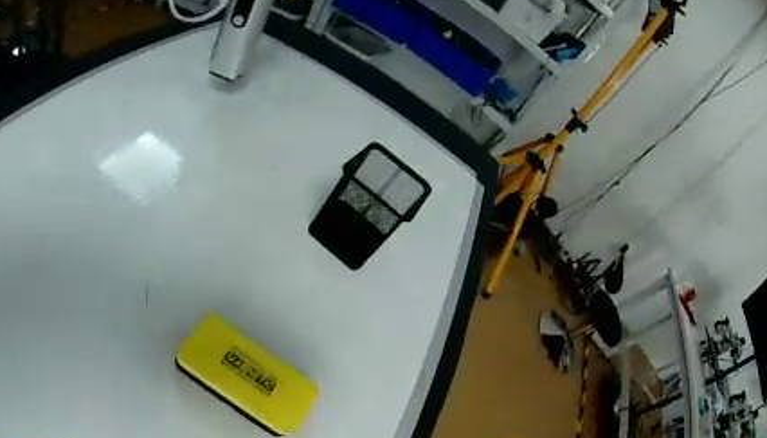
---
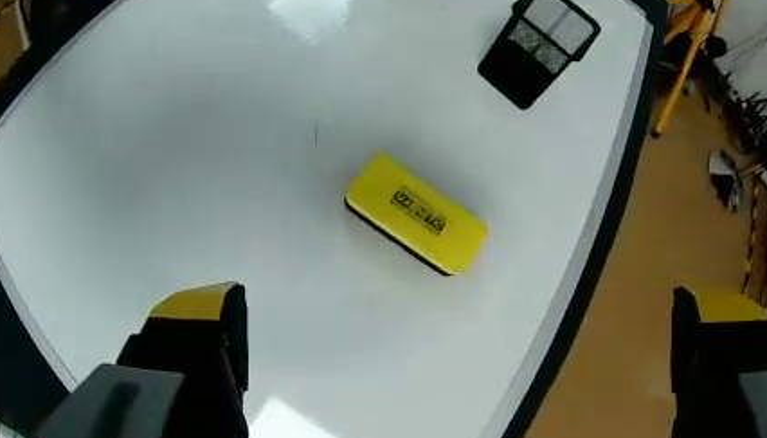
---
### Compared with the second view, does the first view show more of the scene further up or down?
up

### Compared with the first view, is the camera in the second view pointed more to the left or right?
left

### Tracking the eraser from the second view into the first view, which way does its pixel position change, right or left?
left

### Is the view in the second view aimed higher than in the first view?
no

